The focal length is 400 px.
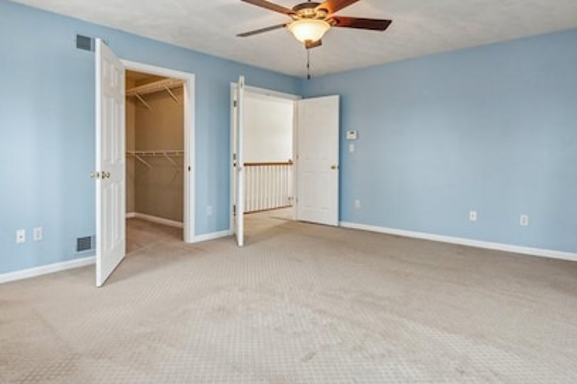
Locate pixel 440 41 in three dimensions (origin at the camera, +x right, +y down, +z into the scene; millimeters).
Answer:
(1722, -1749, 4651)

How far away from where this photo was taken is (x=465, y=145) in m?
5.11

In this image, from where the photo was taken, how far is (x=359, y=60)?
542 cm

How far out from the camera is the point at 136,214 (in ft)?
22.0

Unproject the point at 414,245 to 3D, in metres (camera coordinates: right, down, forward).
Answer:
(1.47, 0.61, 5.02)

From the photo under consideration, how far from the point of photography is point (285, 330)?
257 centimetres

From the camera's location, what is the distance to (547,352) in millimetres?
2462

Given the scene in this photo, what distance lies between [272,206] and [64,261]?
475cm

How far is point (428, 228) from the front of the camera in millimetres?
5461

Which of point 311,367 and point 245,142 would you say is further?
point 245,142

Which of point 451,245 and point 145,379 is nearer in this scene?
point 145,379

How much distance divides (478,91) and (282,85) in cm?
273

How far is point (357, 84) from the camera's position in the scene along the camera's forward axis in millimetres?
5954

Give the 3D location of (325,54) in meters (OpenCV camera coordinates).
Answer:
(0.46, -1.79, 5.09)

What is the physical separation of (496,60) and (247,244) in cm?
364

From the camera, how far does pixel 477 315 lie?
2.96 metres

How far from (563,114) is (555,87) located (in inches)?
11.9

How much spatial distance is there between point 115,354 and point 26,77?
2535mm

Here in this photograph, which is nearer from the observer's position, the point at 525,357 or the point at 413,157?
the point at 525,357

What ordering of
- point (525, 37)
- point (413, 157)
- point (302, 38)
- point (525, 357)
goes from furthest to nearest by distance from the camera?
point (413, 157)
point (525, 37)
point (302, 38)
point (525, 357)

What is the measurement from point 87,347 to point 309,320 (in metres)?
1.36

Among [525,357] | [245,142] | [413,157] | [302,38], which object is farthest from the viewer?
[245,142]

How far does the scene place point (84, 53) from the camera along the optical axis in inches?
142
